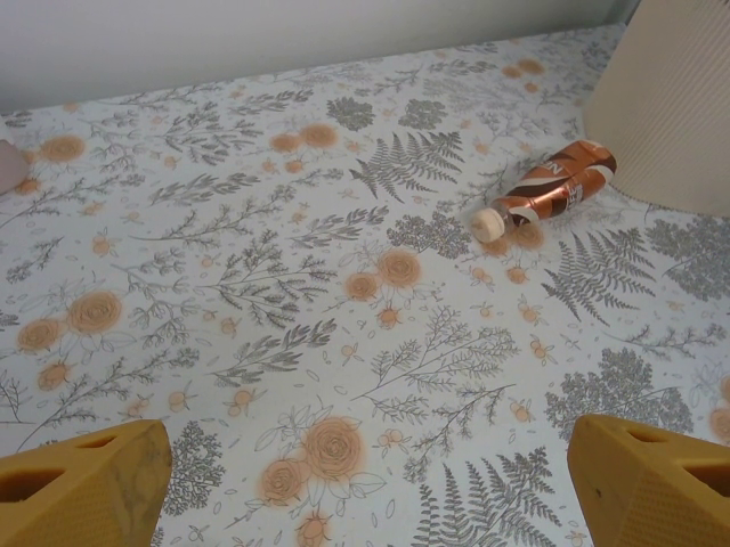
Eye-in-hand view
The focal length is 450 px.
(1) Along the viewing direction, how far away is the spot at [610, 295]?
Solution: approximately 43.9 centimetres
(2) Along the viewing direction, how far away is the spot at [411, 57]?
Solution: approximately 62.7 centimetres
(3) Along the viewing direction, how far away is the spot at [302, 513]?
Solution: approximately 30.4 centimetres
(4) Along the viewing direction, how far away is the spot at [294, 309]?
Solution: approximately 38.8 centimetres
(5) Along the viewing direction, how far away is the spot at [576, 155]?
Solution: approximately 45.6 centimetres
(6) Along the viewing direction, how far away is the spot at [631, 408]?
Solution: approximately 37.5 centimetres
